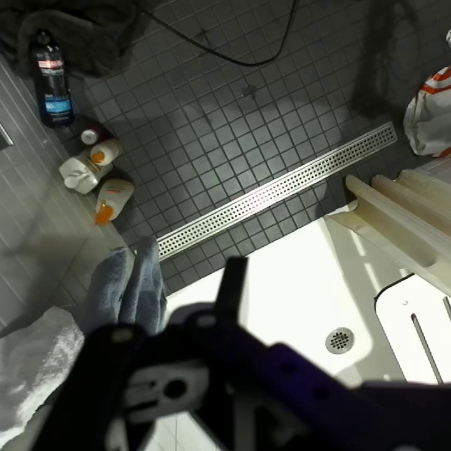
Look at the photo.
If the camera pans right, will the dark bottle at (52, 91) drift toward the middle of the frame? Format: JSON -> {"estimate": "no"}
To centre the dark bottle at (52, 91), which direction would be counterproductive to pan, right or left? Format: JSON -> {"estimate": "right"}
